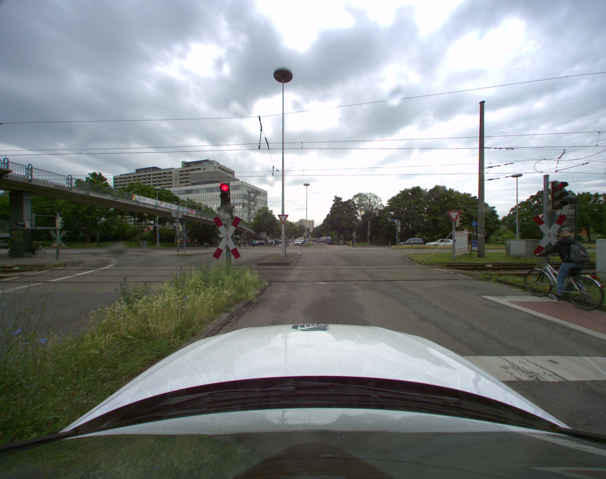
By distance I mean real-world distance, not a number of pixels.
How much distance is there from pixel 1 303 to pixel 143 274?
9.43 m

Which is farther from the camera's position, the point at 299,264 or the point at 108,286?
the point at 299,264

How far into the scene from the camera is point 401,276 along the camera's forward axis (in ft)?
30.0

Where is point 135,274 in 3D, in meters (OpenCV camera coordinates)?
(-7.88, 1.64, 10.42)

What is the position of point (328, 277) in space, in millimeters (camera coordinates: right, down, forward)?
(832, 1549, 8936)

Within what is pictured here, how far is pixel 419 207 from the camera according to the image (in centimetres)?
5095

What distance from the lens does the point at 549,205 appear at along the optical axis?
1814 cm

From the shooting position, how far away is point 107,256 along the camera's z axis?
779 inches

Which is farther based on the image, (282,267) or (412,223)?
(412,223)

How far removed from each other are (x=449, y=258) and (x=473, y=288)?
9732 mm

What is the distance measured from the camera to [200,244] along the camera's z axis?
61139 mm

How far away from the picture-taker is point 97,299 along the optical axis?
5678 mm

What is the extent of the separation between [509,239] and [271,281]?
1688cm

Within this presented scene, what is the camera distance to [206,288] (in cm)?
482

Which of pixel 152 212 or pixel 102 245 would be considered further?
pixel 102 245

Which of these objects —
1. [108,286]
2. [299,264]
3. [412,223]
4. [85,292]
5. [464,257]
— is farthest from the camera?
[412,223]

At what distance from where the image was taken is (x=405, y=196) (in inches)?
2112

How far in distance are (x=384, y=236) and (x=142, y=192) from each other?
6073 centimetres

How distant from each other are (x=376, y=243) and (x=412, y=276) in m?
54.3

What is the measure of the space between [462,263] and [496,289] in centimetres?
863

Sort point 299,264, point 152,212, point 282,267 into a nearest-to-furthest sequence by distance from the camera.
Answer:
point 282,267, point 299,264, point 152,212

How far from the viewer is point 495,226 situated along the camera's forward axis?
157 feet

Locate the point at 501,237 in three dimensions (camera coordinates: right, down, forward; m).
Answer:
(65.69, -0.12, 76.82)
